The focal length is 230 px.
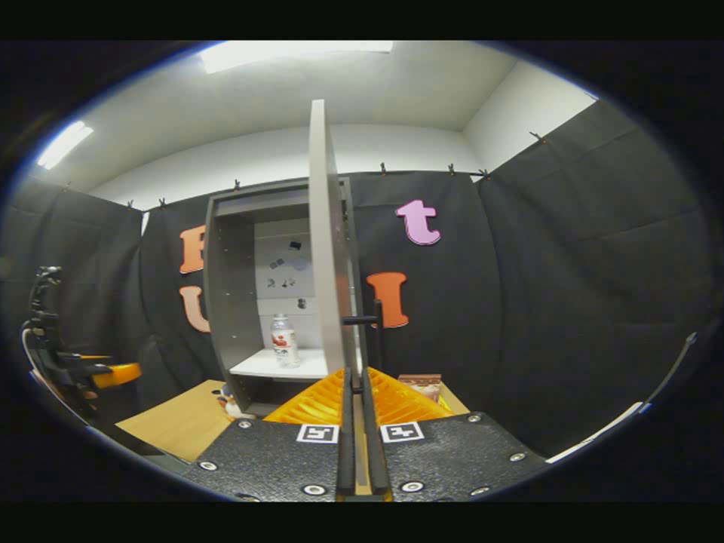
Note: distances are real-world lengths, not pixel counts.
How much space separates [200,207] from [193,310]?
2.233 ft

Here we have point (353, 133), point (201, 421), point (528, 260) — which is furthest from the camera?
point (353, 133)

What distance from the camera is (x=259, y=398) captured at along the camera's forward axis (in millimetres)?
609

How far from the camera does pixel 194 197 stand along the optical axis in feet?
3.399

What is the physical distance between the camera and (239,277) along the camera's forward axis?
68.7cm

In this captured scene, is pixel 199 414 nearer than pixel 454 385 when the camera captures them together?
Yes

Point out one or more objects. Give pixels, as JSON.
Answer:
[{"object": "dark bar handle", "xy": [369, 320]}]

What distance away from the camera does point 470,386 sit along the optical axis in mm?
989

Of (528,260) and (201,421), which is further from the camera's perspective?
(528,260)

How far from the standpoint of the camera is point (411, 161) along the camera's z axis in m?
1.323

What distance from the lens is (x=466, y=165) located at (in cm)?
134.4

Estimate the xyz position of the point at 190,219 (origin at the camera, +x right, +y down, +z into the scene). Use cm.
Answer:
(-98.8, -38.0, 100.1)

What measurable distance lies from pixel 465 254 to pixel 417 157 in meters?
0.832

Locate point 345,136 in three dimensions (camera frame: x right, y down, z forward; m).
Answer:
(-0.095, -1.110, 1.336)

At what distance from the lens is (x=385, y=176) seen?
1161 mm

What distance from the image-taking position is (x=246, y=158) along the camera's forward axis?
3.971ft

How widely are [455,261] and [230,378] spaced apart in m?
1.111

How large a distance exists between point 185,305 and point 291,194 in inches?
37.66
